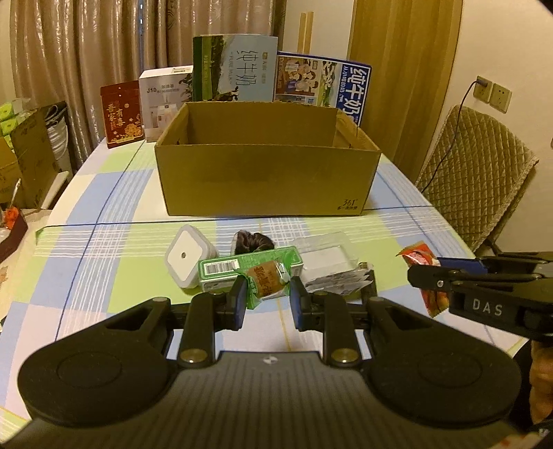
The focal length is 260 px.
Relative to the camera, the dark scrunchie at 252,241 sits at a depth of 34 centimeters.
The range from the camera to the padded chair at 477,173 is 67 centimeters.
The camera is separated from the small green-wrapped candy at 268,276 by 14 centimeters.
In this image, the depth of the white square plug at 187,257 is roughly 30 centimeters.
The distance from the foil sachet pack at 340,282 to the open cardboard box at 266,166 is 19 centimeters.
The estimated distance from the padded chair at 477,173 to the dark scrunchie at 252,241 is 84 centimeters.
